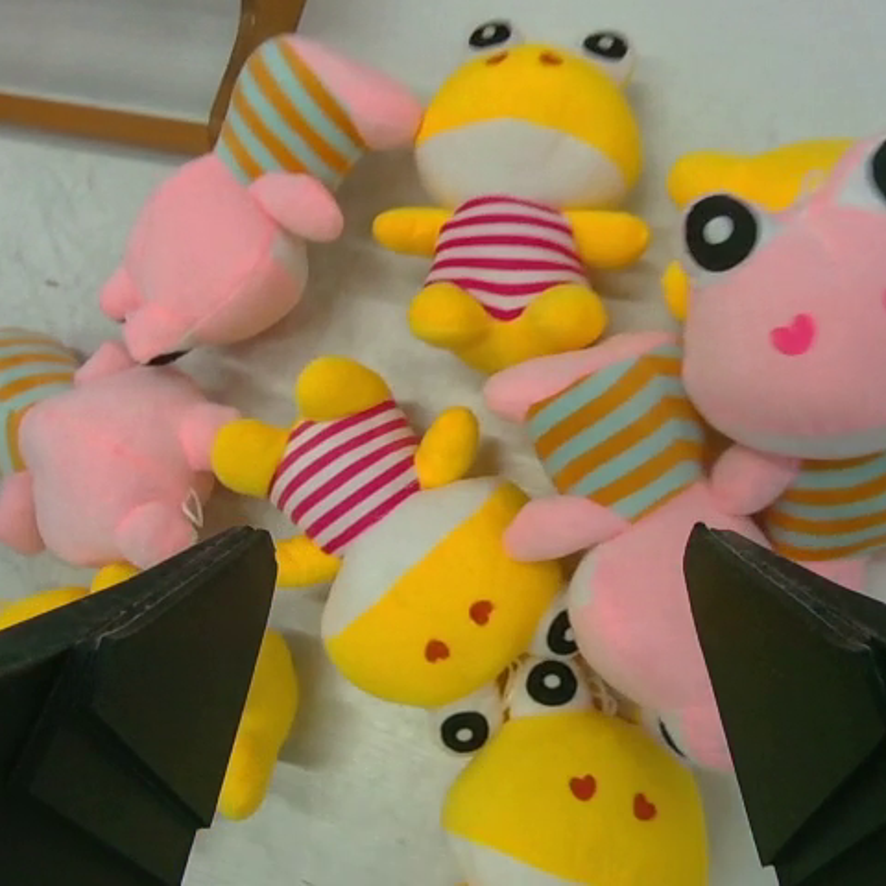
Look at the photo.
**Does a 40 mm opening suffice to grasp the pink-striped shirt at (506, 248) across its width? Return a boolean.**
False

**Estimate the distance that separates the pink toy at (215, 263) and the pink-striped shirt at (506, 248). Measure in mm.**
Measured point to point, the pink toy at (215, 263) and the pink-striped shirt at (506, 248) are 148 mm apart.

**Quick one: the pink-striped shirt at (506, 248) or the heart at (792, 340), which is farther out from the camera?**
Comparing the pink-striped shirt at (506, 248) and the heart at (792, 340), the more distant object is the pink-striped shirt.

